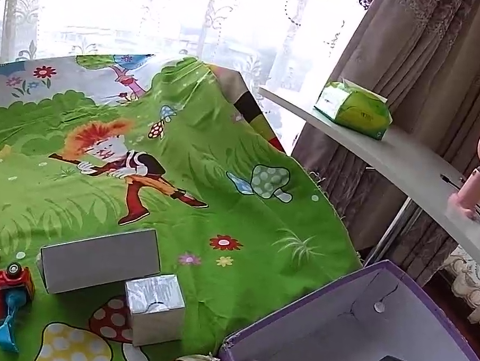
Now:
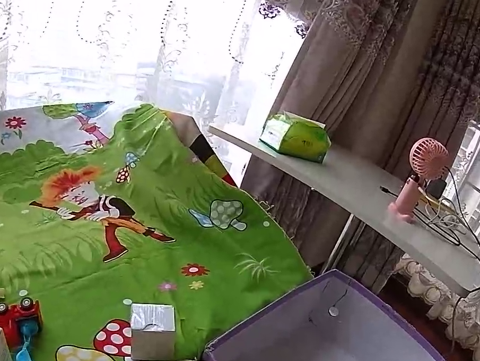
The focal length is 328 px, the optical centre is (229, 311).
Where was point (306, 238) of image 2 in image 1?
[355, 220]
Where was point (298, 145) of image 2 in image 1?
[356, 117]
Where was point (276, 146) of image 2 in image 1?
[332, 115]
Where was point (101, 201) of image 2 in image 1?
[129, 157]
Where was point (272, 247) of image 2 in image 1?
[320, 225]
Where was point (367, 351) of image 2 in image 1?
[410, 358]
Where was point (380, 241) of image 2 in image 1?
[430, 234]
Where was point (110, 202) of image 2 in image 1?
[138, 158]
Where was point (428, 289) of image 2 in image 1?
[472, 291]
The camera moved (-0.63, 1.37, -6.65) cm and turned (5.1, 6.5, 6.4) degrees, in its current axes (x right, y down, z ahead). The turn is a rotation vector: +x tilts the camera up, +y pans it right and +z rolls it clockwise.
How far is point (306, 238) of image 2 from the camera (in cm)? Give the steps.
In image 1: (355, 220)
Lens distortion: too large to triangulate
Depth: about 140.8 cm
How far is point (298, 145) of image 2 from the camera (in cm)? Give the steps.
In image 1: (356, 117)
Lens distortion: too large to triangulate
Depth: about 64.3 cm
